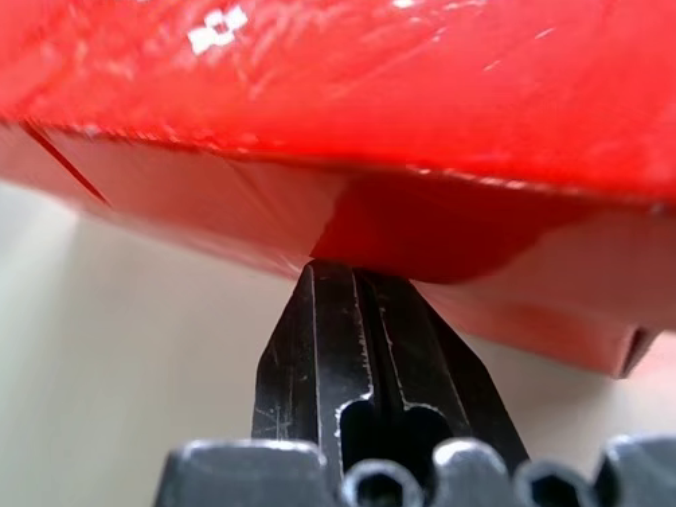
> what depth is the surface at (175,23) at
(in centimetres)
approx. 9.0 centimeters
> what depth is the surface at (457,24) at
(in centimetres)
approx. 6.8 centimeters
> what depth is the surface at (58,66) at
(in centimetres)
approx. 9.9 centimeters
